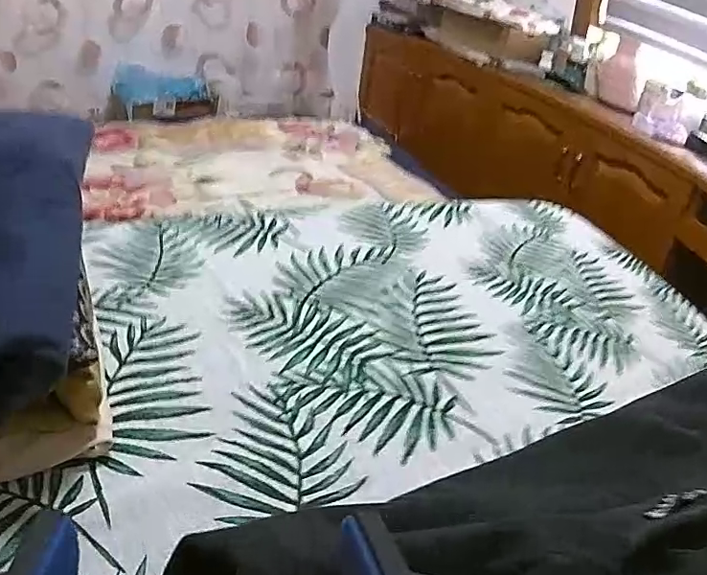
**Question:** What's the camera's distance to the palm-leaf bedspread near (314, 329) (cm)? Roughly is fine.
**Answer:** 36

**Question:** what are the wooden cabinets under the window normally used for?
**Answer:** storing things

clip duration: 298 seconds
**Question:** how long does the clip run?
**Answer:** the clip runs for 298 seconds.

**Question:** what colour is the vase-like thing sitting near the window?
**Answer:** it's pink.

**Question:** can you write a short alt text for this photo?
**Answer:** a bedroom with a leaf-print cover spread out in front, some dark fabric lying on it, and wooden cabinets along the wall.

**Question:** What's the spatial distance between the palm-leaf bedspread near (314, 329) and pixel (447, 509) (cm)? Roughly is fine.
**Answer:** 15

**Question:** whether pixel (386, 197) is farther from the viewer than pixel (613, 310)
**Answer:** Yes

